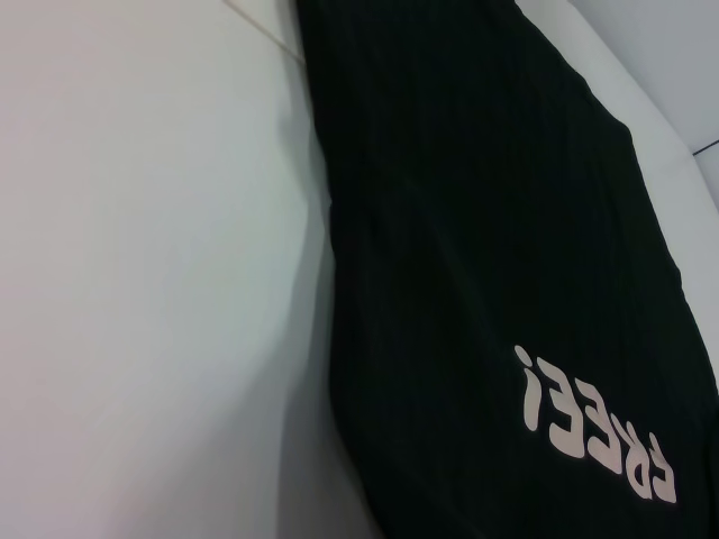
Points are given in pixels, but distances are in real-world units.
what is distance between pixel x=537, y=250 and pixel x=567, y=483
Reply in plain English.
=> The real-world distance between pixel x=537, y=250 and pixel x=567, y=483 is approximately 16.0 cm.
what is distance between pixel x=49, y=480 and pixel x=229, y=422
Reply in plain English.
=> The real-world distance between pixel x=49, y=480 and pixel x=229, y=422 is approximately 5.7 cm.
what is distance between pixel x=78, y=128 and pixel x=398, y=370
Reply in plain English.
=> The real-world distance between pixel x=78, y=128 and pixel x=398, y=370 is approximately 14.3 cm.
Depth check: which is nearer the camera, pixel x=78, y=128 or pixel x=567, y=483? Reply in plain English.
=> Out of pixel x=78, y=128 and pixel x=567, y=483, closest to the camera is pixel x=78, y=128.
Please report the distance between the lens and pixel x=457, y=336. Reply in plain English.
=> The distance from the camera to pixel x=457, y=336 is 30.5 cm.
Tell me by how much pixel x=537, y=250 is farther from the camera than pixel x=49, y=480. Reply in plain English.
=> The camera's distance to pixel x=537, y=250 is greater than its distance to pixel x=49, y=480 by 28.3 cm.
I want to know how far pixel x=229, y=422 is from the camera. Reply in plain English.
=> Pixel x=229, y=422 lies at roughly 20.7 cm from the camera.
